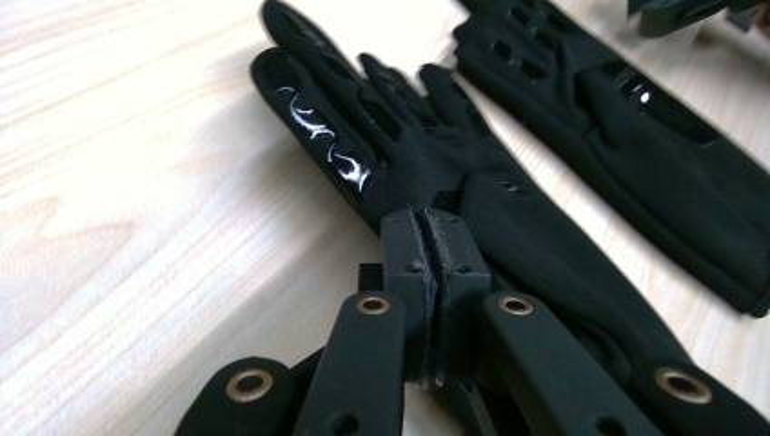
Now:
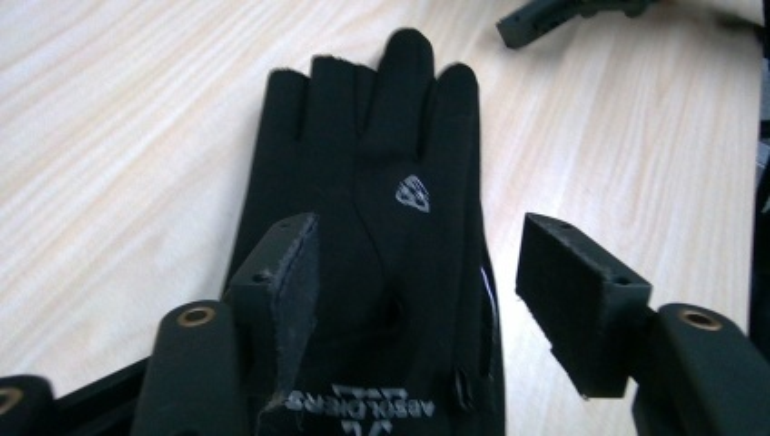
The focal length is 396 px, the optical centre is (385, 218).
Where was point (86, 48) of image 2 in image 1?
out of view
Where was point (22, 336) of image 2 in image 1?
out of view
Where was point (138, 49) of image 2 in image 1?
out of view
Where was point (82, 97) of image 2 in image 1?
out of view
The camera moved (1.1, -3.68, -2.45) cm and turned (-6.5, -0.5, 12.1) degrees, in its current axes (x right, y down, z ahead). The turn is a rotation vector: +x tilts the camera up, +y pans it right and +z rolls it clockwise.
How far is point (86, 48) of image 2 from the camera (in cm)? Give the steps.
Same point in image 1: out of view, so can't triangulate
Depth by eye ≈ 19.2 cm
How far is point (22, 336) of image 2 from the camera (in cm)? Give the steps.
Same point in image 1: out of view, so can't triangulate
Depth by eye ≈ 14.1 cm
